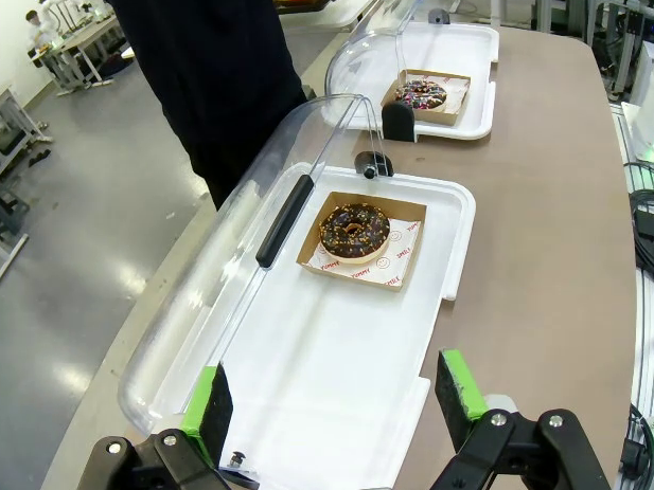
the surface at <529, 181> distance to camera (cm) = 52
est. distance the surface at <7, 407> to the surface at <423, 481> (cm) = 236
d_depth(the surface at <7, 407>, the surface at <423, 481>) (cm) = 116
distance camera to the surface at <108, 295> (cm) = 182
the surface at <191, 180> distance from lens (cm) = 218
camera-to-surface at <618, 69> distance (cm) = 167
Euclidean the surface at <191, 180>–the surface at <108, 295> (cm) = 83
depth of the surface at <66, 253> (cm) = 211
